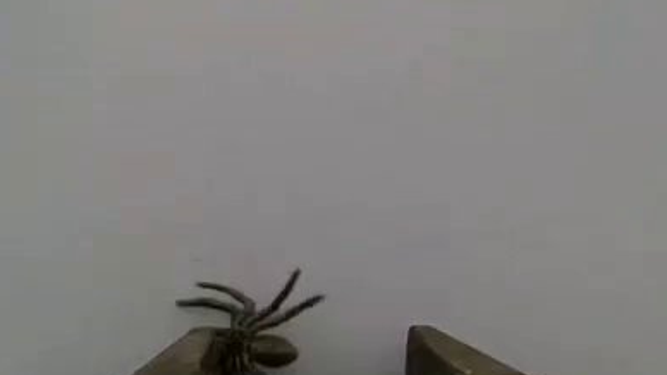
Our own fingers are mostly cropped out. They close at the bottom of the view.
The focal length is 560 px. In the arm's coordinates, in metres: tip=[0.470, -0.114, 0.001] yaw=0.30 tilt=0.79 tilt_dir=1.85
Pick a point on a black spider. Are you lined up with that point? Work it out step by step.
Black spider: at (250, 344)
Going straight down, the gripper lands at: (308, 360)
Gap right in the picture ≈ -0.011 m
Gap up in the picture ≈ 0.003 m
Picture right, in the arm's axes = (cos(yaw), sin(yaw)) = (cos(0.30), sin(0.30)) = (0.955, 0.296)
Picture up, in the arm's axes = (-sin(yaw), cos(yaw)) = (-0.296, 0.955)
Move = gap right × picture right + gap up × picture up = -0.011 × (0.955, 0.296) + 0.003 × (-0.296, 0.955) = (-0.011, 0.000) m
Target = tip + move = (0.470, -0.114) + (-0.011, 0.000) = (0.459, -0.114) m
Length of the move = √((-0.011)² + 0.000²) = 0.011 m
Lined up (within 0.02 m)? 0.011 < 0.02, so yes
